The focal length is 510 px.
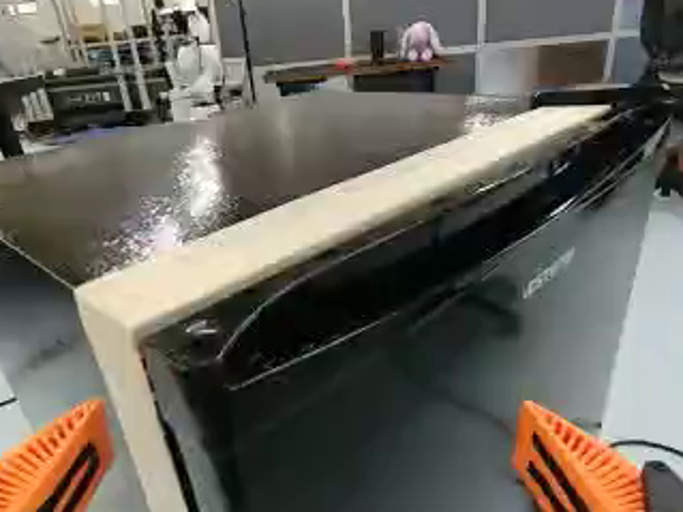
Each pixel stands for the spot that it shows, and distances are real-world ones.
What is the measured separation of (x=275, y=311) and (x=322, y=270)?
0.095 feet

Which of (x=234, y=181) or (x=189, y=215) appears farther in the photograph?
(x=234, y=181)

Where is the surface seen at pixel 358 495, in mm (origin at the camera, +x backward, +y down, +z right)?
(-219, 107, 7)

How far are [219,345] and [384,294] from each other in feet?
0.251

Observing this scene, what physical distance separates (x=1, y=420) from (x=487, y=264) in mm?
1551

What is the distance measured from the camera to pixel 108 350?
0.191 metres

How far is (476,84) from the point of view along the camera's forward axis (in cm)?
355.2

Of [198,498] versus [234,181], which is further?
[234,181]

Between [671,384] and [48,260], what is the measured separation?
1.516 m

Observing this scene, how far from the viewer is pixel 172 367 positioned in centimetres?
15.3

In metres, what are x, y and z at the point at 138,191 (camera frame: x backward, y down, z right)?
(-0.309, -0.038, -0.124)

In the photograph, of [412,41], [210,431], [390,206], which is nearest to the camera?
[210,431]

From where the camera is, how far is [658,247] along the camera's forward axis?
6.866 feet

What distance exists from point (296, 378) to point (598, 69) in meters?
4.081

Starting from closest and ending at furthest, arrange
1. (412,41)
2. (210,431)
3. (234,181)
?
(210,431) < (234,181) < (412,41)

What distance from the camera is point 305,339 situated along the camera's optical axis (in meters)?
0.176

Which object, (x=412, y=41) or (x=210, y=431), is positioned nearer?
(x=210, y=431)

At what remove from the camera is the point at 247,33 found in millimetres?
3199

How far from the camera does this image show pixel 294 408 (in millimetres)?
175

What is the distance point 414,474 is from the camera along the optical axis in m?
0.254

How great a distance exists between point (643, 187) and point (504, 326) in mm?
224

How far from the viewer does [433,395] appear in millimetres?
246

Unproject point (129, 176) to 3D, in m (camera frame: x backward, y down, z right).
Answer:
(-0.344, -0.053, -0.144)
